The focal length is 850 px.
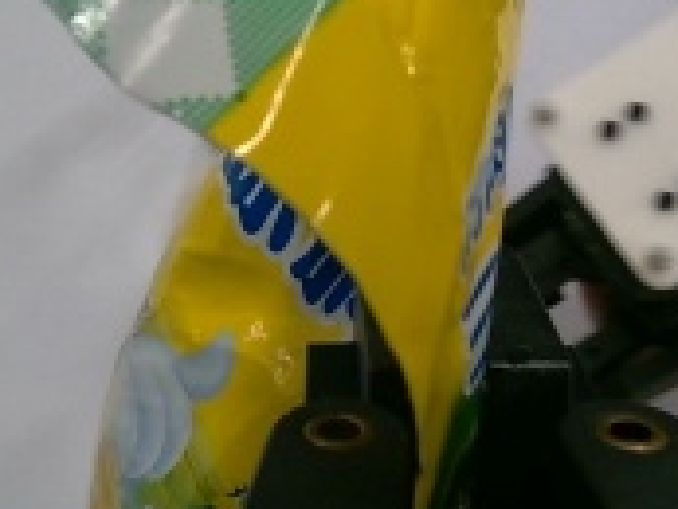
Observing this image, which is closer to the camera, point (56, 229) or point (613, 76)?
point (613, 76)

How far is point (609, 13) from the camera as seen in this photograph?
481 millimetres

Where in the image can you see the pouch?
(378,150)

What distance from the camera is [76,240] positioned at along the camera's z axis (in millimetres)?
314

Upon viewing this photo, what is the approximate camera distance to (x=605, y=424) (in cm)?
7.5

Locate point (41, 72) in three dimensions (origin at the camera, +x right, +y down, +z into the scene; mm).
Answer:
(-120, -73, 347)

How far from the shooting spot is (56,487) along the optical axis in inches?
10.60

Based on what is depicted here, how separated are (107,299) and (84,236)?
2.7cm

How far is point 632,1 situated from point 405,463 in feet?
1.58

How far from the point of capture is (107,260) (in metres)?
0.31

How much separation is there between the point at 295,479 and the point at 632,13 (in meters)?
0.48

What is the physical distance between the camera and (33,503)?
0.27 meters

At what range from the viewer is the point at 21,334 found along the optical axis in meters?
0.29

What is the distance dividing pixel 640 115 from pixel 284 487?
0.16m

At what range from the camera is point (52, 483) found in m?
0.27

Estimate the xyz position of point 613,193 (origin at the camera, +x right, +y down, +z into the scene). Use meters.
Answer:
(0.063, -0.014, 0.195)
